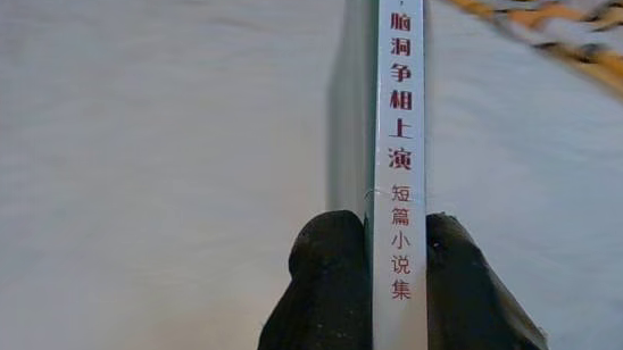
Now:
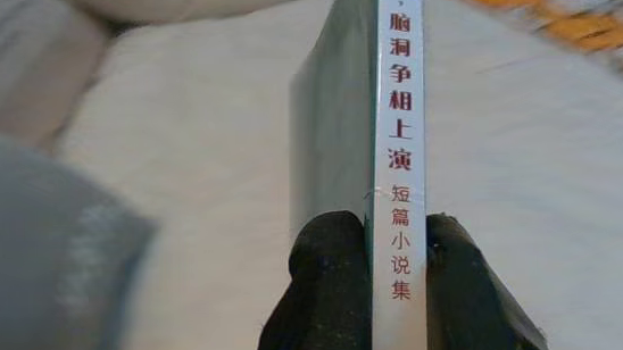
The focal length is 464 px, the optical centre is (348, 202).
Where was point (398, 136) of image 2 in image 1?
moved
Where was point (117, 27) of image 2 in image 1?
out of view
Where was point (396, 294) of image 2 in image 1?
moved
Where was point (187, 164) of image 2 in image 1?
[8, 90]
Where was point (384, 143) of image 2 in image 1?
moved
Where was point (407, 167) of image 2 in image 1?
moved
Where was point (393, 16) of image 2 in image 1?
moved
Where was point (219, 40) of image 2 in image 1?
out of view
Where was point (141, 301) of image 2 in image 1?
out of view
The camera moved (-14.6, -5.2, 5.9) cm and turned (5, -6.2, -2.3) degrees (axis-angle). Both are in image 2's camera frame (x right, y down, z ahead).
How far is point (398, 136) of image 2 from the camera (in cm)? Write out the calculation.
Same point in image 1: it moved, so can't triangulate
Estimated depth ~ 8.6 cm
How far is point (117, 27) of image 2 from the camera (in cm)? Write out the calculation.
Same point in image 1: out of view, so can't triangulate
Estimated depth ~ 95.0 cm
